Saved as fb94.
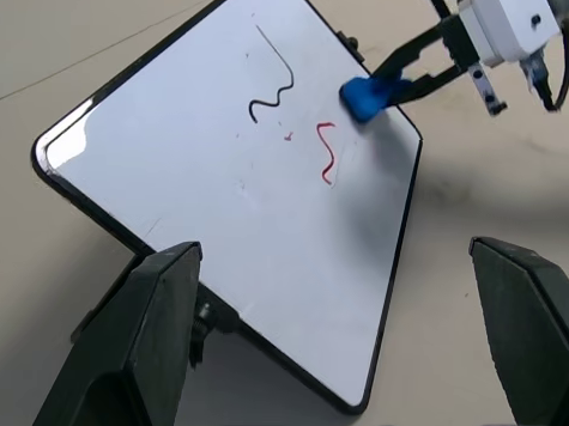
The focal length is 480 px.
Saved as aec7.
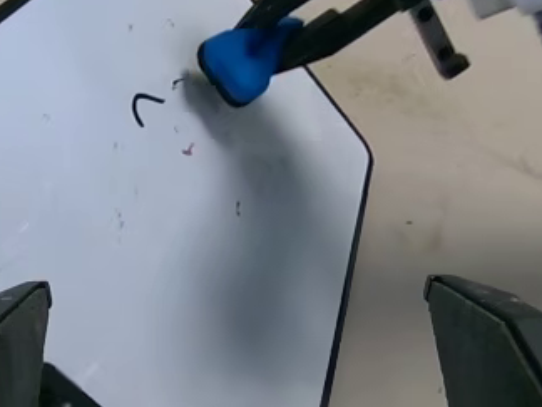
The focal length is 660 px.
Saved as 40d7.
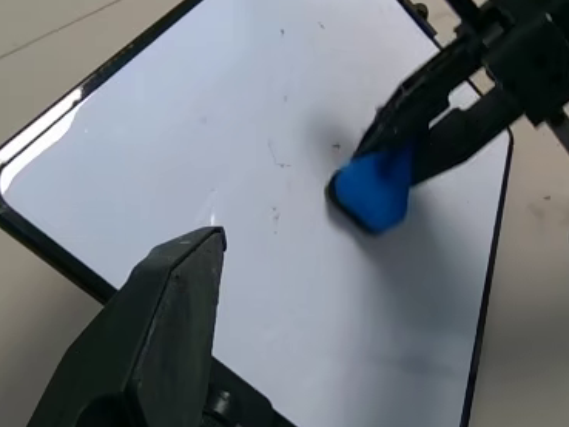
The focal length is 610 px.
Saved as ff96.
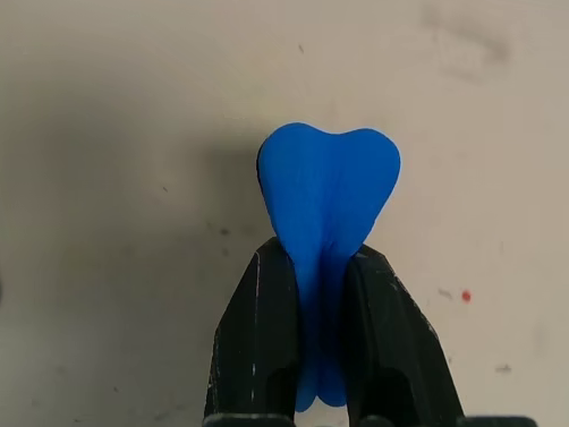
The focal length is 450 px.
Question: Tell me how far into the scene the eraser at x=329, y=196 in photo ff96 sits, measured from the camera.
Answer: 108 mm

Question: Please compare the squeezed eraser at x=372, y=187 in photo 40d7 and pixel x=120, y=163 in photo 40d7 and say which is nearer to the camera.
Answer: pixel x=120, y=163 in photo 40d7

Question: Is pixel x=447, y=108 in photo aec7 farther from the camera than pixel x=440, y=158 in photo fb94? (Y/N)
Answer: Y

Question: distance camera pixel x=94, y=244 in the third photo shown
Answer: 75 mm

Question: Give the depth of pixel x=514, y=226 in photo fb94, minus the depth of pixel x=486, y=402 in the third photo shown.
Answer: 38 mm

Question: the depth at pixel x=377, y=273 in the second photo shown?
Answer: 153 mm

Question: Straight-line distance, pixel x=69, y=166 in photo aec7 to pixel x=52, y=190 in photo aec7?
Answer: 6 mm

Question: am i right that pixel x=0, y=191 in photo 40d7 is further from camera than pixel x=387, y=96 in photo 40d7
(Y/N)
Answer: N

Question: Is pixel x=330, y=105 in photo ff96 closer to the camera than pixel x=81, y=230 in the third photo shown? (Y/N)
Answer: N

